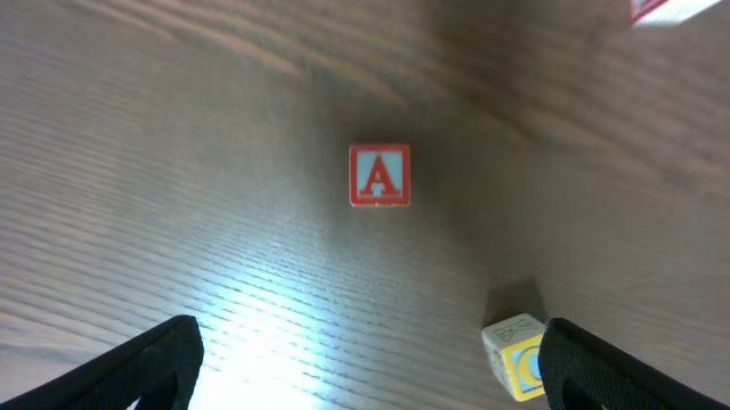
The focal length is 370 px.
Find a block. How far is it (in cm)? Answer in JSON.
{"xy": [379, 161], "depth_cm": 18.3}
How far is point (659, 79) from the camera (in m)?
0.222
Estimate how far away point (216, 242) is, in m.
0.209
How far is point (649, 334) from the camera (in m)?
0.224
